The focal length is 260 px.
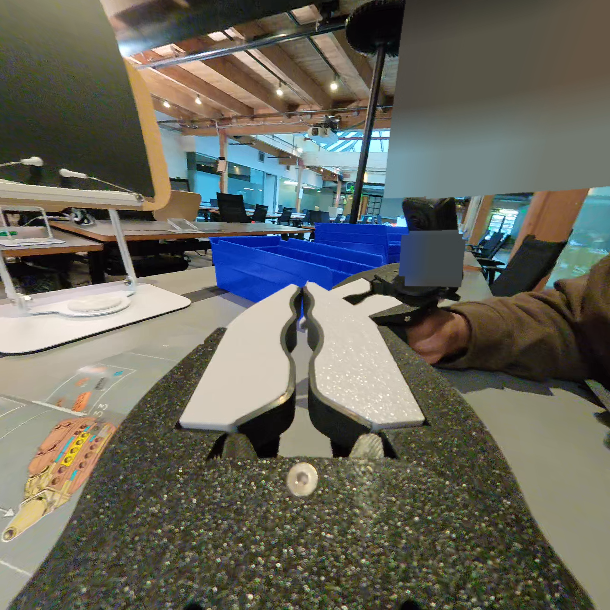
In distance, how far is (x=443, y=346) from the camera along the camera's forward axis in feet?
0.93

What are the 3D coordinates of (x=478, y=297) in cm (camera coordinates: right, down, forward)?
(62.3, -2.6, 91.9)

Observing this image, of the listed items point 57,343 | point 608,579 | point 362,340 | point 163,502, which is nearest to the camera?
point 163,502

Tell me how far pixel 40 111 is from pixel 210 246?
1.88 m

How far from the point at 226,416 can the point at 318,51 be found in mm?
5633

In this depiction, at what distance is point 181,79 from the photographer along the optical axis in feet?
15.73

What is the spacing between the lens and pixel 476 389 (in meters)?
0.30

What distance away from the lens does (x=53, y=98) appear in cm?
33.9

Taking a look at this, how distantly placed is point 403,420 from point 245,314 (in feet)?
0.22

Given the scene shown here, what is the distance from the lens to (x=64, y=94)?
0.35 m

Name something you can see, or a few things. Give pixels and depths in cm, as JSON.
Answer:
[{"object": "booklet page", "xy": [66, 445], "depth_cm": 14.5}, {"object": "blue bins", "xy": [264, 264], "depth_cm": 43.1}]

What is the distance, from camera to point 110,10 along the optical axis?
2833mm

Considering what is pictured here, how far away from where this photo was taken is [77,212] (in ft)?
5.41

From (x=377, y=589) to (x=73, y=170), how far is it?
51.6cm

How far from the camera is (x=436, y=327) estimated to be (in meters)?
0.27

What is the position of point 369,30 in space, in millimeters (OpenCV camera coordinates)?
(329, -1389, 1296)

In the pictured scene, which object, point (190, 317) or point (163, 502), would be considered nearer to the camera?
point (163, 502)

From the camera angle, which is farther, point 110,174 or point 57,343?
point 110,174
